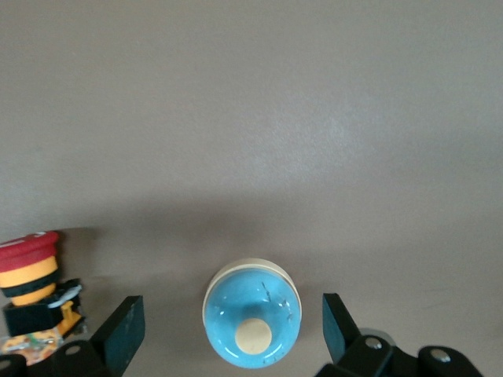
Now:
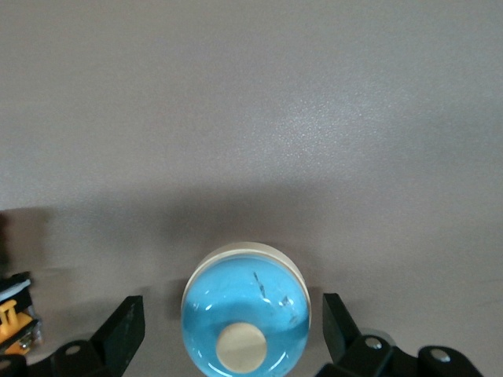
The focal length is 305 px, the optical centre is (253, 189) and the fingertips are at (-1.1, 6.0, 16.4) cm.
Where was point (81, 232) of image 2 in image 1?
[121, 245]
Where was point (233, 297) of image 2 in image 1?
[246, 301]
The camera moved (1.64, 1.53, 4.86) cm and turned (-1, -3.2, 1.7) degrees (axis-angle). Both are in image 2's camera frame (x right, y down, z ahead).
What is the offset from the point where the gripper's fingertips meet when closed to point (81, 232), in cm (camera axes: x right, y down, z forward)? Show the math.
Match in image 1: (121, 245)
Lens distortion: small
Without the rotation = (121, 245) rotated by (1, 3.2, -1.7) degrees = (143, 242)
Disparity in x = 143 − 81 = 62 px
Pixels from centre = 143 − 253 = -110 px
Depth = (focal length × move right − pixels from centre × move ahead) / disparity = (305 × 1.64 − (-110) × 4.86) / 62 = (500.2 − (-534.6)) / 62 = 1034.8 / 62 = 16.7 cm
Right of the camera = (x − centre x) × depth / focal length = (81 − 253) × 16.7 / 305 = -9.4 cm
Down from the camera = (y − centre y) × depth / focal length = (232 − 189) × 16.7 / 305 = 2.4 cm
Offset = (right, down, depth) − fingertips = (-9.4, 2.4, 16.7) − (-1.1, 6.0, 16.4) = (-8.3, -3.6, 0.3) cm
Between the fingers? no
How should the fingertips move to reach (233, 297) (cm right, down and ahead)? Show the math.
Match in image 1: (246, 301)
Lens distortion: small
Without the rotation = (246, 301) rotated by (1, 3.2, -1.7) degrees = (266, 295)
Disparity in x = 266 − 233 = 33 px
Pixels from centre = 266 − 253 = 13 px
Depth = (focal length × move right − pixels from centre × move ahead) / disparity = (305 × 1.64 − 13 × 4.86) / 33 = (500.2 − 63.18) / 33 = 437.02 / 33 = 13.2 cm
Right of the camera = (x − centre x) × depth / focal length = (233 − 253) × 13.2 / 305 = -0.9 cm
Down from the camera = (y − centre y) × depth / focal length = (297 − 189) × 13.2 / 305 = 4.7 cm
Offset = (right, down, depth) − fingertips = (-0.9, 4.7, 13.2) − (-1.1, 6.0, 16.4) = (0.2, -1.3, -3.2) cm
Between the fingers? maybe
